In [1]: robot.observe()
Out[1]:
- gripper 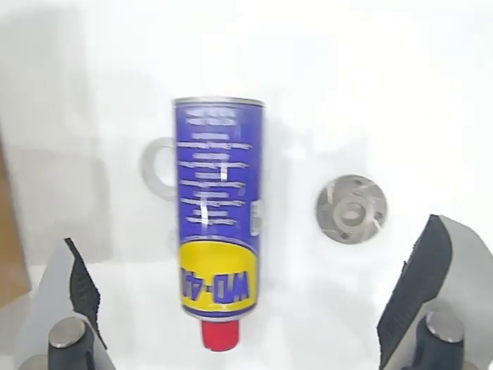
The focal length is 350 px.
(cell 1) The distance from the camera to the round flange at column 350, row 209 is 11 inches.
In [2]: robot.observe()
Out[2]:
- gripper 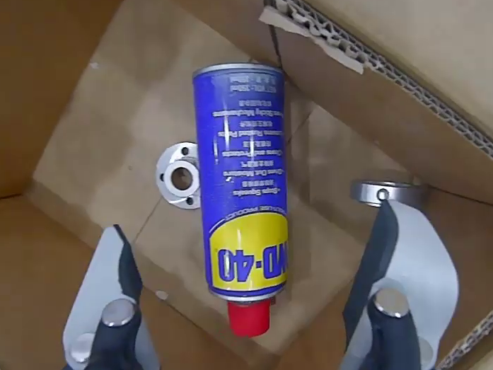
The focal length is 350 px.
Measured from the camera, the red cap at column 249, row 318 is 10 inches away.
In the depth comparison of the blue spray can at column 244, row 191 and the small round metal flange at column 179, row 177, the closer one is the blue spray can.
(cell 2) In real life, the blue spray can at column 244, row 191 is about 8 inches long.
